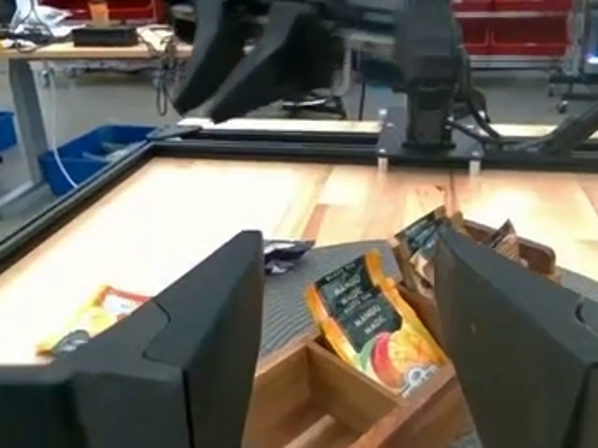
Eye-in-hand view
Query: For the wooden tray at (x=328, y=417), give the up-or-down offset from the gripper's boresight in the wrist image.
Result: 0.18m down
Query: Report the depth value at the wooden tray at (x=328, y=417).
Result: 0.31m
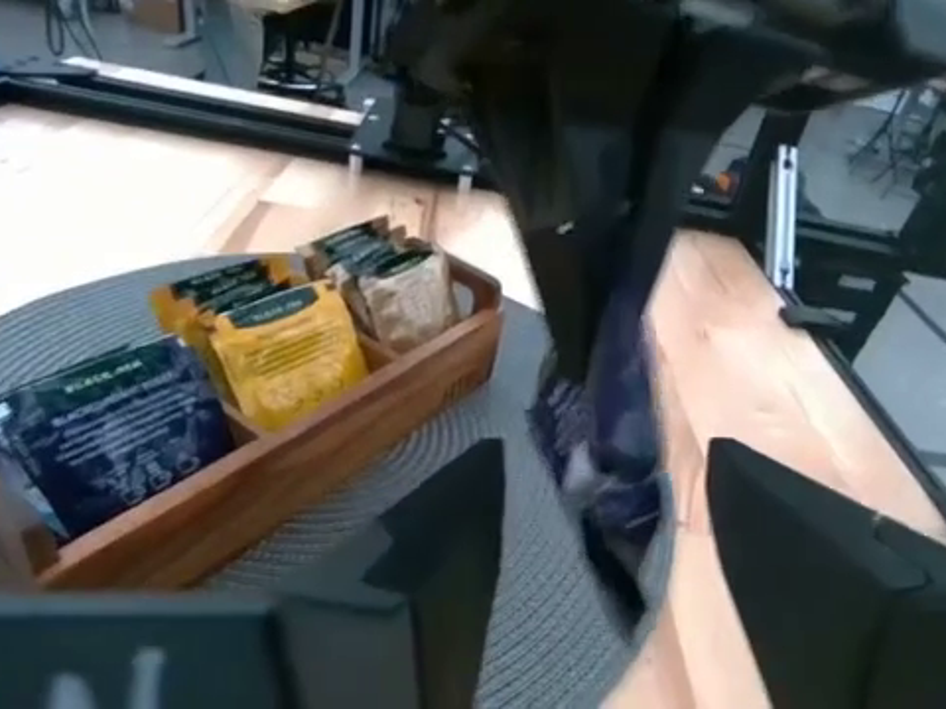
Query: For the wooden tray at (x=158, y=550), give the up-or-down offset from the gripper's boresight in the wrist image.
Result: 0.08m down
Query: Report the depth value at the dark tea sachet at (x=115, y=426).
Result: 0.22m
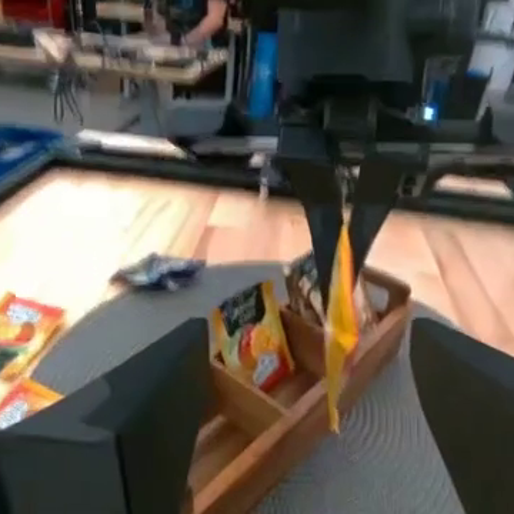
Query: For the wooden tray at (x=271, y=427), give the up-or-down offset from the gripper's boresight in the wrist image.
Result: 0.12m down
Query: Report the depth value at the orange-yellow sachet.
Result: 0.22m
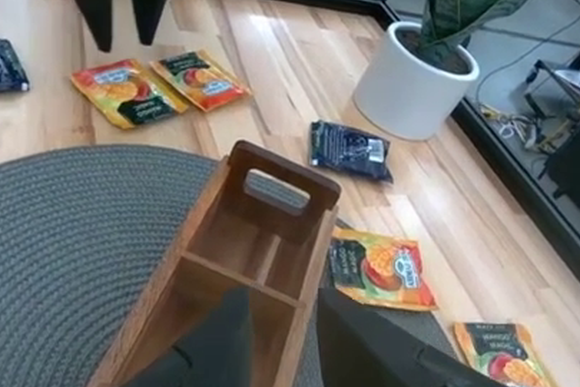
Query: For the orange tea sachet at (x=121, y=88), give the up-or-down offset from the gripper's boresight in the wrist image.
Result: 0.03m up
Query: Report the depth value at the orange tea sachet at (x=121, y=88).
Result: 0.38m
